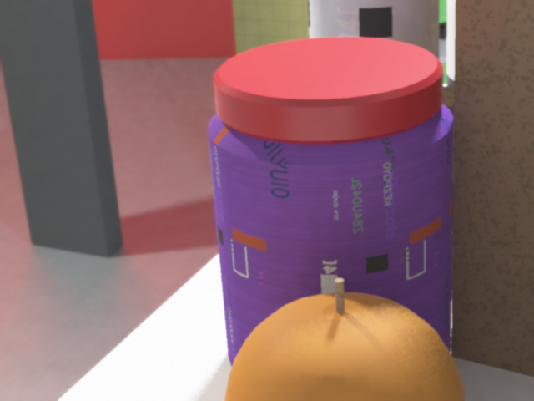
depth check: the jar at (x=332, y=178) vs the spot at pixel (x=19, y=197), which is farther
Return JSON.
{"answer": "spot at pixel (x=19, y=197)"}
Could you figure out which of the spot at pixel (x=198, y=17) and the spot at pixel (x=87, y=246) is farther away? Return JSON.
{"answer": "spot at pixel (x=198, y=17)"}
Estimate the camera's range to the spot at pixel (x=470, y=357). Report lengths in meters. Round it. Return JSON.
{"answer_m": 0.4}
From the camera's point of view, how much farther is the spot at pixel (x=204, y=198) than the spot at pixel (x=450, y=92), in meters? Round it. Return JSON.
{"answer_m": 2.1}
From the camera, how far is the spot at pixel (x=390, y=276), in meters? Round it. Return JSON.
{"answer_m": 0.3}
